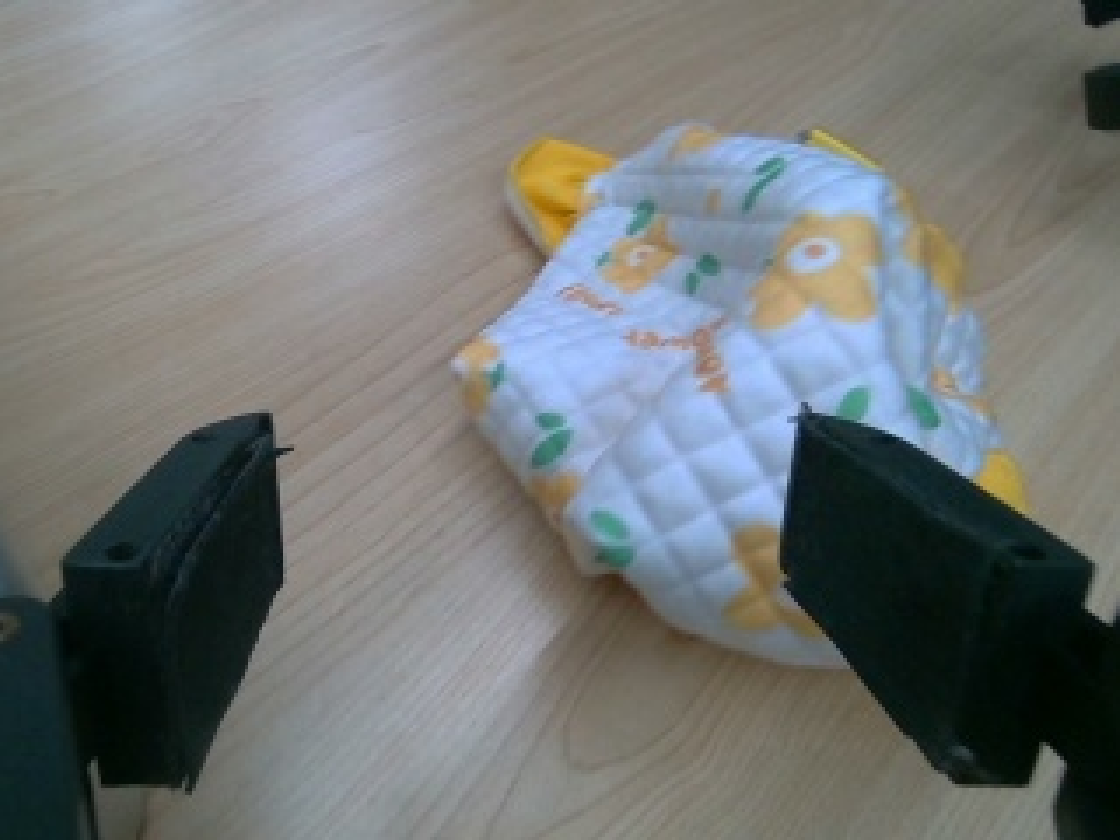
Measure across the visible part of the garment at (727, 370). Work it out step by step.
Physical span ~ 12.3 cm
Endpoints: (551, 520), (914, 212)
Apparent span = sqrt((914 - 551)**2 + (520 - 212)**2) = 476 px
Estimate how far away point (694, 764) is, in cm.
17.8
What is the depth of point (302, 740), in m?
0.181
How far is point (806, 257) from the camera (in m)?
0.180
